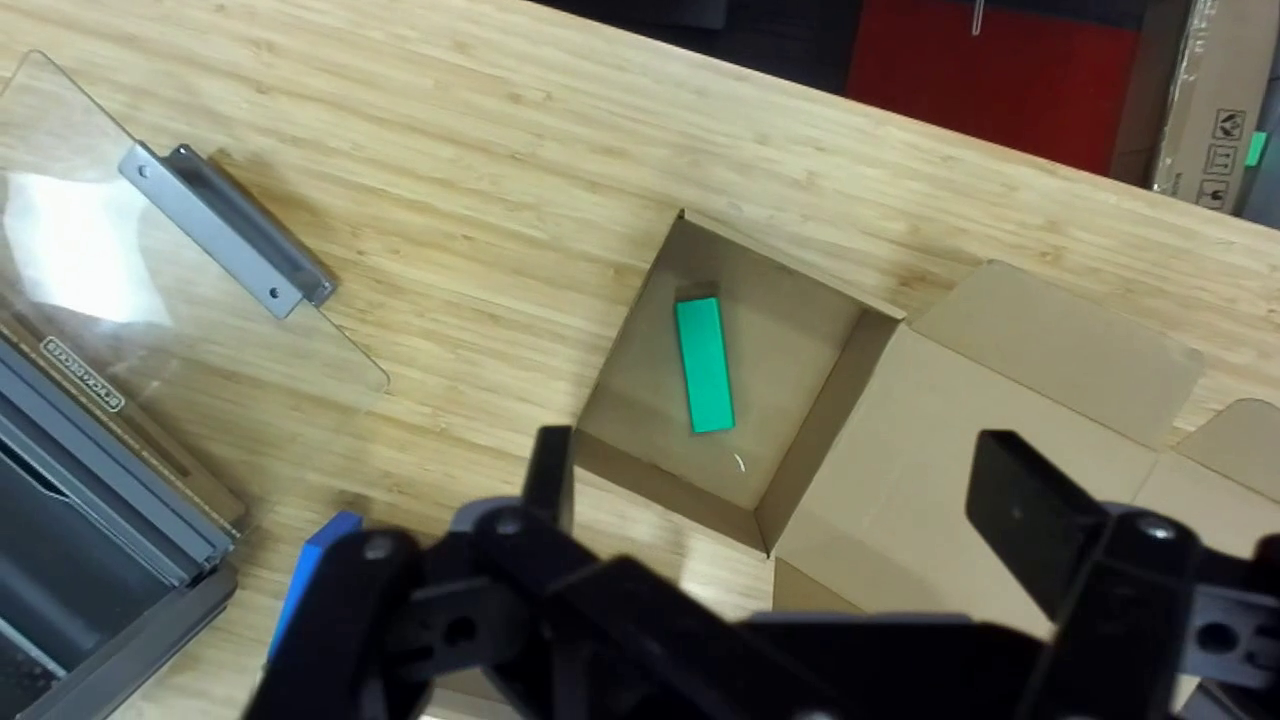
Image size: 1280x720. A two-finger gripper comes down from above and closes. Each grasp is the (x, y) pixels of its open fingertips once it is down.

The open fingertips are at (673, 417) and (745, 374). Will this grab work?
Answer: Yes

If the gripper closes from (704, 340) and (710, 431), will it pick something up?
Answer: No

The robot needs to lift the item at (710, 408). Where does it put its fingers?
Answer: [[651, 359], [757, 359]]

